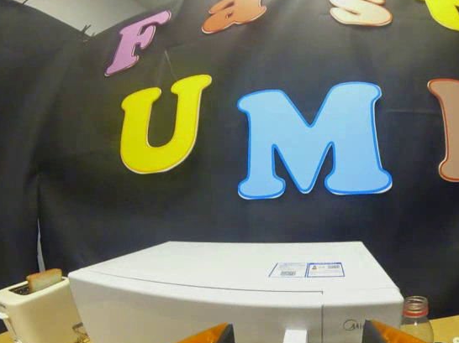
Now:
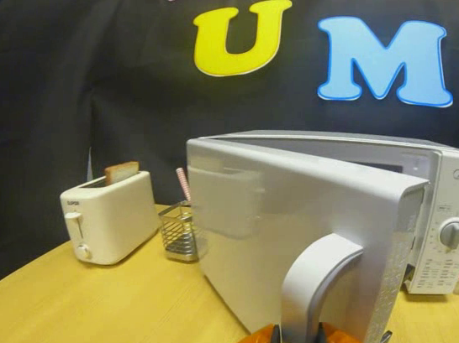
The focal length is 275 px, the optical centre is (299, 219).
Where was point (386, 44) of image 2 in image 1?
[310, 120]
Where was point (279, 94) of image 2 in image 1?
[203, 191]
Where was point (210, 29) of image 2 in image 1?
[135, 115]
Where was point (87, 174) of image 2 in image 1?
[37, 261]
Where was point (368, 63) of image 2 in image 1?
[291, 148]
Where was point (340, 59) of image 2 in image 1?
[261, 148]
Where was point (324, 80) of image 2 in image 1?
[244, 176]
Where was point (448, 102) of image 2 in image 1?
[387, 185]
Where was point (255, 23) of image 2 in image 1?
[176, 106]
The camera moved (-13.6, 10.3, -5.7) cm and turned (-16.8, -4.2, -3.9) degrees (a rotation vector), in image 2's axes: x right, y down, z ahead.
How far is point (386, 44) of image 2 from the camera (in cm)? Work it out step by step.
Same point in image 1: (310, 120)
Lens distortion: too large to triangulate
Depth: about 54.8 cm
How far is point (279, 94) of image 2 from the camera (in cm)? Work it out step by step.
Same point in image 1: (203, 191)
Lens distortion: too large to triangulate
Depth: about 67.4 cm
